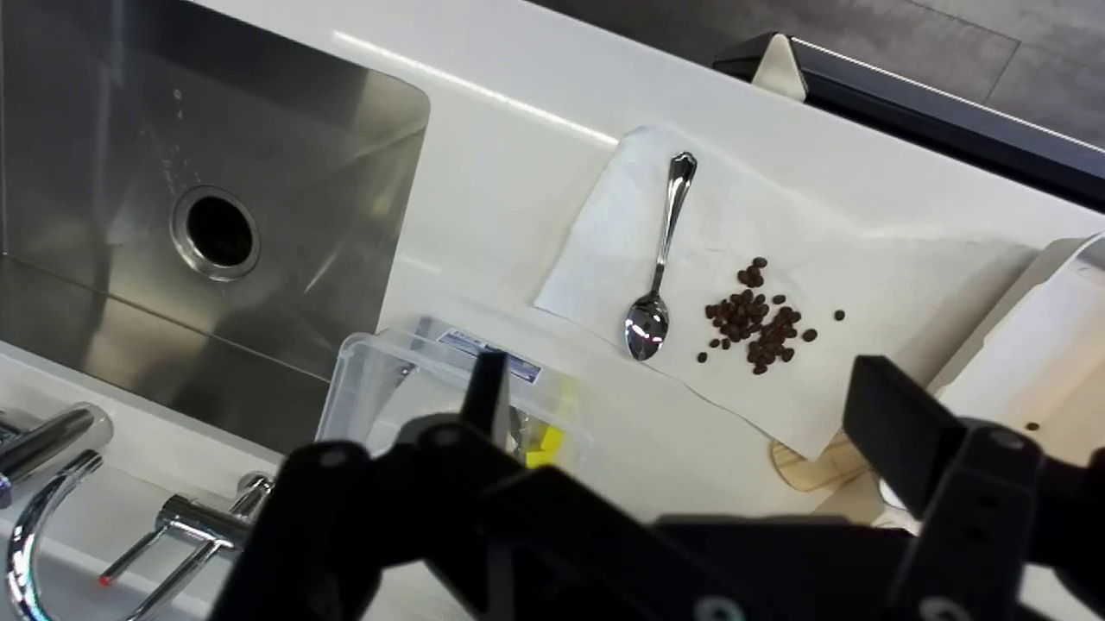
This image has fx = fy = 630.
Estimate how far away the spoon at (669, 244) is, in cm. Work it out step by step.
Physical span ≈ 17.0 cm
Opposite edges: (637, 359), (694, 158)
Span in the image = √((694 − 637)² + (359 − 158)²) = 209 px
Distance from the camera = focal length × physical span / span in the image = 630 × 17.0 / 209 = 51.2 cm
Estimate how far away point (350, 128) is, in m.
0.658
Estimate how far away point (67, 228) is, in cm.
81.9
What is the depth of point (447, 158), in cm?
51.6
